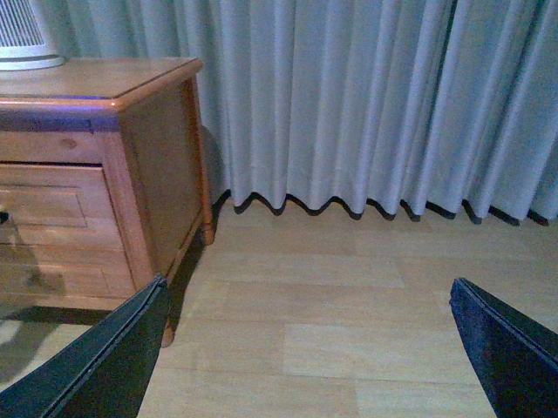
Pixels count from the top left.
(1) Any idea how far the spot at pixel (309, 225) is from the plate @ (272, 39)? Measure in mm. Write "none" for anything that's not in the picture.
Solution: none
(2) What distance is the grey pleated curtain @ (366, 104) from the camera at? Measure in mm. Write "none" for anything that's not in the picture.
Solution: 947 mm
